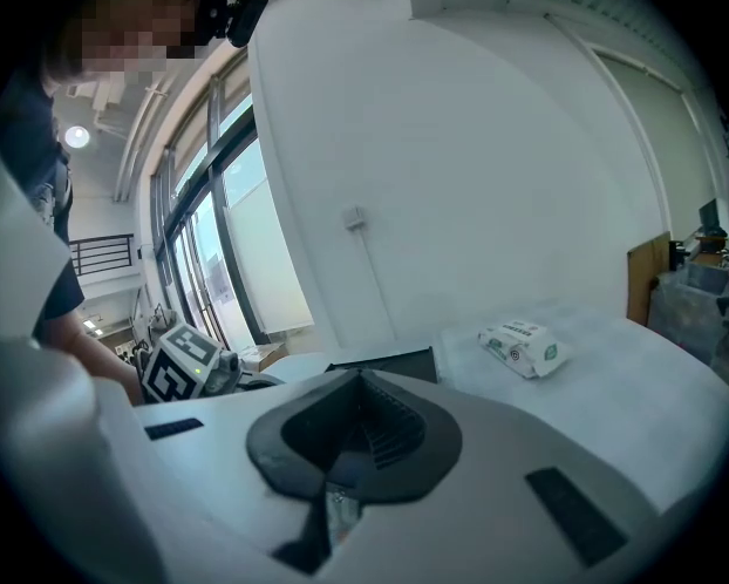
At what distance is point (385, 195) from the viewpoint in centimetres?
67.6

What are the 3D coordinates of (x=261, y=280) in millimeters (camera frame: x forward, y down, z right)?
(1404, -94, -886)

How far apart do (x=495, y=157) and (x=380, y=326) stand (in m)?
0.87

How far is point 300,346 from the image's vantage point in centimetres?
150.4

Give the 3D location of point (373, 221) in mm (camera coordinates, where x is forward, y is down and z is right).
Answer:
(715, -299, 37)

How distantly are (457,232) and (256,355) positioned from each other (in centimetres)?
137.7

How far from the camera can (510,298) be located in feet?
1.98

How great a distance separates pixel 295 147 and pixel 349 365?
1.04 m

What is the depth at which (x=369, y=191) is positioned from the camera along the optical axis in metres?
0.69

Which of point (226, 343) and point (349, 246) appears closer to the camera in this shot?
point (349, 246)

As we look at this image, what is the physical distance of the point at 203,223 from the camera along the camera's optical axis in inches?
61.51

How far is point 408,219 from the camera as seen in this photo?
67.1cm

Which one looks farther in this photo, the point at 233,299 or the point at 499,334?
the point at 233,299

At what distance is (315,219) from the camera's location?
0.79 meters

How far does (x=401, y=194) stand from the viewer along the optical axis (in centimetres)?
65.6

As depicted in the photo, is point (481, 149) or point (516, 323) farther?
point (481, 149)

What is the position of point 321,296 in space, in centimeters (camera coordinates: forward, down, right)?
(85.7, 2.1, -21.0)

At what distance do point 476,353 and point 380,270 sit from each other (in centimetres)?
49.0

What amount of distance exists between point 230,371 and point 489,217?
0.85m

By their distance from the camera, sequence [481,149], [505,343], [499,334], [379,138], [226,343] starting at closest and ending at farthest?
[505,343]
[499,334]
[481,149]
[379,138]
[226,343]

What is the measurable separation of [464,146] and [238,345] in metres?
2.50

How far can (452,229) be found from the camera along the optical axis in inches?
24.68

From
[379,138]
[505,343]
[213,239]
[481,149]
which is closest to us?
[505,343]
